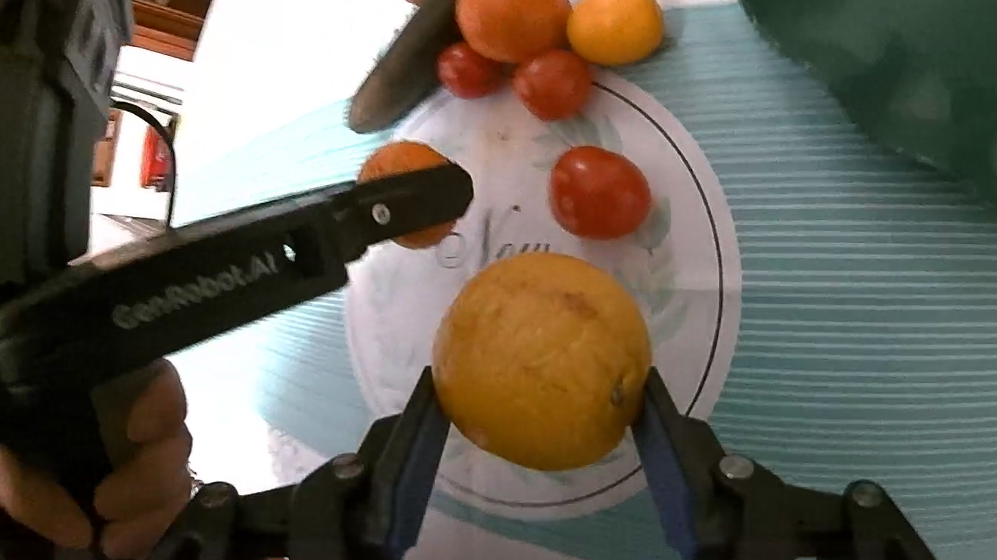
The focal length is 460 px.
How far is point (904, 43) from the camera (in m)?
0.11
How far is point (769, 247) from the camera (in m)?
0.14
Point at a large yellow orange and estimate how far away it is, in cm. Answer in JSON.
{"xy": [544, 345], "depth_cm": 8.8}
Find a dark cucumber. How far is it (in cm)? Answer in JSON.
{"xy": [401, 79], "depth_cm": 20.1}
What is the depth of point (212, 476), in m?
0.37
